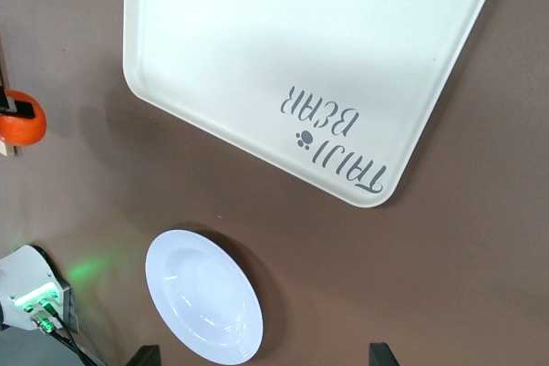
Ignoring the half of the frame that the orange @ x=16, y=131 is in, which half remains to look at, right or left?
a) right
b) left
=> a) right
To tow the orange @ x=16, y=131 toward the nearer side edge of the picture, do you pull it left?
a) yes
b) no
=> a) yes
